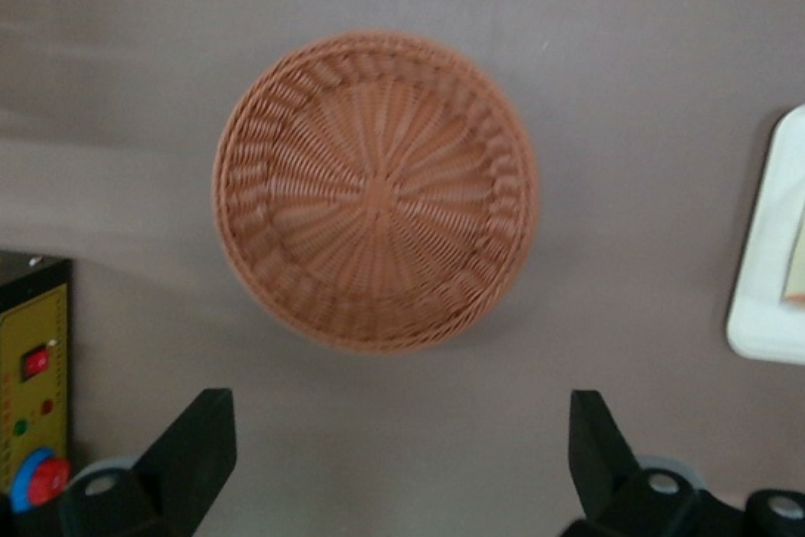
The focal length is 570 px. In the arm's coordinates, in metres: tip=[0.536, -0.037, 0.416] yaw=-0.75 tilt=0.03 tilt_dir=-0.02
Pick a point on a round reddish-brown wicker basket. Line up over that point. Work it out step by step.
Round reddish-brown wicker basket: at (375, 182)
Where the gripper would land: (425, 209)
Error right in the image ≈ -0.049 m
Error up in the image ≈ 0.027 m
Image right, in the arm's axes = (cos(yaw), sin(yaw)) = (cos(-0.75), sin(-0.75)) = (0.732, -0.682)
Image up, in the arm's axes = (-sin(yaw), cos(yaw)) = (0.682, 0.732)
Move = error right × image right + error up × image up = -0.049 × (0.732, -0.682) + 0.027 × (0.682, 0.732) = (-0.017, 0.053) m
Goal = tip + move = (0.536, -0.037) + (-0.017, 0.053) = (0.519, 0.016) m
Length of the move = √((-0.017)² + 0.053²) = 0.056 m
Lined up before moving (within 0.02 m)? 0.056 ≥ 0.02, so no
